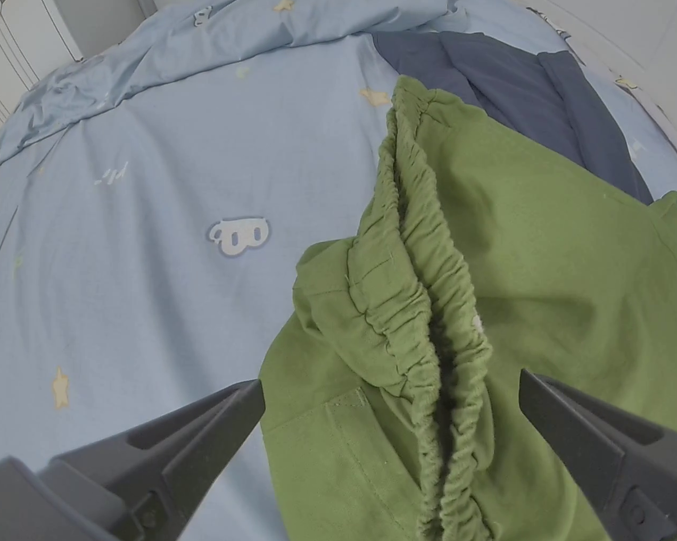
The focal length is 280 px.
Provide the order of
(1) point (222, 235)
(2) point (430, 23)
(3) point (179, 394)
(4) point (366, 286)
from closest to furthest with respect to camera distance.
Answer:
(4) point (366, 286)
(3) point (179, 394)
(1) point (222, 235)
(2) point (430, 23)

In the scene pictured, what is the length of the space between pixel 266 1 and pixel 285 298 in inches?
19.68

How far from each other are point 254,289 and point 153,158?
0.229 meters

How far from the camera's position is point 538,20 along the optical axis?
32.5 centimetres

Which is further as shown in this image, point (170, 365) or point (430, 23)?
point (430, 23)

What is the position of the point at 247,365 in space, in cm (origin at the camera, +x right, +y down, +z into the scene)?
(-5.8, 5.9, 16.9)

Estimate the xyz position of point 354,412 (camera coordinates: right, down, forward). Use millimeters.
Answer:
(6, 66, 121)

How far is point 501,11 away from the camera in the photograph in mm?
351

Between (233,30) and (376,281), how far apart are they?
1.609 ft

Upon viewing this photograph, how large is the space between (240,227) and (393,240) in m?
0.147

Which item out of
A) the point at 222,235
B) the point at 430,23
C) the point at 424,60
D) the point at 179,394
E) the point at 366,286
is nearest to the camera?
the point at 366,286

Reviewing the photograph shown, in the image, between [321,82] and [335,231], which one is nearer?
[335,231]

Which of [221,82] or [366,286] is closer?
[366,286]

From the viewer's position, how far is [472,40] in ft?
0.847

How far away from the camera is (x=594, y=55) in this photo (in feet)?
0.853

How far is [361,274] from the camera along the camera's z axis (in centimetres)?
11.8

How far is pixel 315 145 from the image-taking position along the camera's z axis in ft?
0.783

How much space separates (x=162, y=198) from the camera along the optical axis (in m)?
0.245

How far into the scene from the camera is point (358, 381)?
0.417 ft

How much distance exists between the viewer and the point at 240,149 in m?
0.255

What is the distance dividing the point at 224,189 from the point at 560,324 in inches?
10.86

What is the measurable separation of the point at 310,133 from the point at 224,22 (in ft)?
1.125

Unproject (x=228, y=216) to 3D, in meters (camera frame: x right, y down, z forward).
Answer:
(-0.092, -0.043, 0.221)
